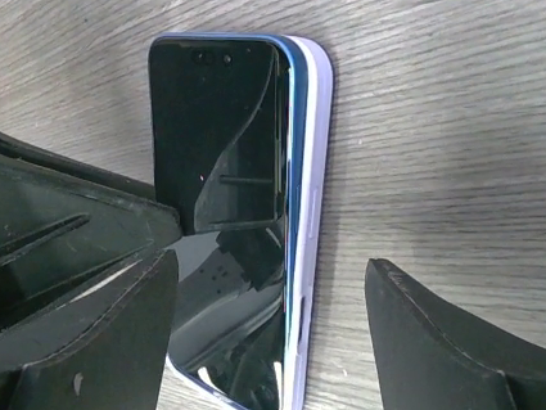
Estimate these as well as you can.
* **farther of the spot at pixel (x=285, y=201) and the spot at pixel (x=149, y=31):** The spot at pixel (x=149, y=31)
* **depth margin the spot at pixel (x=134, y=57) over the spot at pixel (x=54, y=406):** 157 millimetres
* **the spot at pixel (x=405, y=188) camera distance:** 155 millimetres
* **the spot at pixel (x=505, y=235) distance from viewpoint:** 138 millimetres
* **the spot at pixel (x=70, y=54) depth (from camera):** 260 millimetres
